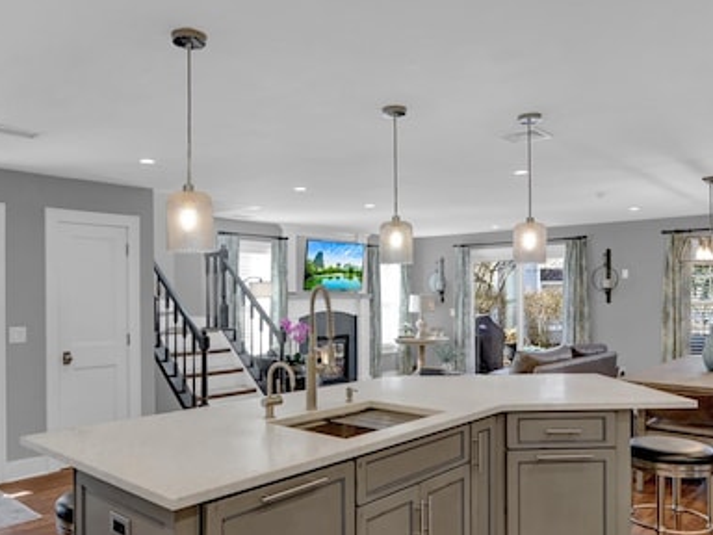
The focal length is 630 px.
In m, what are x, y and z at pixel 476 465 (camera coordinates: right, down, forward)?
(0.52, 0.87, 2.76)

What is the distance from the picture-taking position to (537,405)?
2895 millimetres

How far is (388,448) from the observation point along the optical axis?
2.29 metres

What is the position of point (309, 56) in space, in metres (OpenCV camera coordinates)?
(-0.20, -0.89, 2.69)

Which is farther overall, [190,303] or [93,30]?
[190,303]

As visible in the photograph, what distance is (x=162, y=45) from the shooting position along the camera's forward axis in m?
2.54

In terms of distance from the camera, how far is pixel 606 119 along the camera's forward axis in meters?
3.66

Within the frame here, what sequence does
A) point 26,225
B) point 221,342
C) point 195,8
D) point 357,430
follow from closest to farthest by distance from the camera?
1. point 195,8
2. point 357,430
3. point 26,225
4. point 221,342

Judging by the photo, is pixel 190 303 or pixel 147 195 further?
pixel 190 303

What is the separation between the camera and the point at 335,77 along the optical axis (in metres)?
2.94

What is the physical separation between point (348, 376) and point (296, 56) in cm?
760

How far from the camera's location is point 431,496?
249cm

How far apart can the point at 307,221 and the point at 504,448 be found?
596 centimetres

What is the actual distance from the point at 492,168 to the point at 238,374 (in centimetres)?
333

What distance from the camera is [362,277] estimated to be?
32.5 feet

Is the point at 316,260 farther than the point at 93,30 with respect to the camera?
Yes

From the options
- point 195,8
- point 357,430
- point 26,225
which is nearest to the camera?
point 195,8

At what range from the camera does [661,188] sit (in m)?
5.96

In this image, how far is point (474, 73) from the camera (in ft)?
9.54

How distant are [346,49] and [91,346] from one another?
377 centimetres

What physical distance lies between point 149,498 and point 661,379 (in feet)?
13.5

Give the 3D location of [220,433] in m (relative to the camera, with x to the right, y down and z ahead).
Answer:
(-0.51, 0.62, 2.34)

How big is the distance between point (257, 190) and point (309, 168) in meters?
1.11
